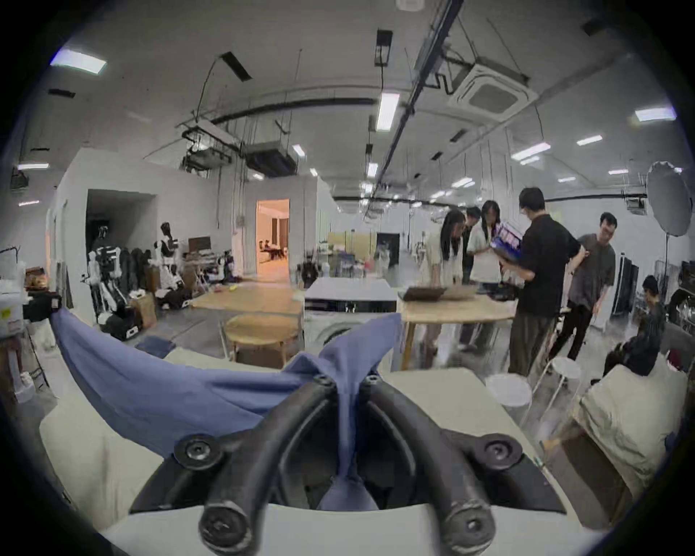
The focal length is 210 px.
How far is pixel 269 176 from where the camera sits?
5544mm

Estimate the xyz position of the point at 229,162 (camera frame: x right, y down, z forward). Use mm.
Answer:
(-3344, -3283, 4629)

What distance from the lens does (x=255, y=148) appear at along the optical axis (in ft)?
13.372

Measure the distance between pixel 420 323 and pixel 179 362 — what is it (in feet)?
4.632

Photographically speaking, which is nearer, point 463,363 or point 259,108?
point 463,363

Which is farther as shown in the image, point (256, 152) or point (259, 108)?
point (256, 152)

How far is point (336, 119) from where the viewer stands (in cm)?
535.9

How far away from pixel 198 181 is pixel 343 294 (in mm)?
5842

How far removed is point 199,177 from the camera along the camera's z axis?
435.1cm

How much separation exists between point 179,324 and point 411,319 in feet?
10.251

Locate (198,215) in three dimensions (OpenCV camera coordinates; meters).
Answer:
(-4.085, -1.722, 4.523)

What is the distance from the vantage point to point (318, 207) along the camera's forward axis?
615.2 cm

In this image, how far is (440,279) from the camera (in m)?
1.800

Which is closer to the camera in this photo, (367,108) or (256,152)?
(256,152)

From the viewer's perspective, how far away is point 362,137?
6547 millimetres

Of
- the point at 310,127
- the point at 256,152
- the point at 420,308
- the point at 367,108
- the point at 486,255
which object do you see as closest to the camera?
the point at 420,308

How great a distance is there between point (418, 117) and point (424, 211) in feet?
12.745

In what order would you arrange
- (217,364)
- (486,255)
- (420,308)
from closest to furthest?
1. (217,364)
2. (420,308)
3. (486,255)

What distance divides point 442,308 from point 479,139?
5668mm

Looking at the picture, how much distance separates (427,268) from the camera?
6.132 feet

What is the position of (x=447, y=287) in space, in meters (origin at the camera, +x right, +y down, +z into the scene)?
(0.737, 0.068, 1.407)

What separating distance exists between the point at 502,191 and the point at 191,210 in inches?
345.13

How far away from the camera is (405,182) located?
7722 mm
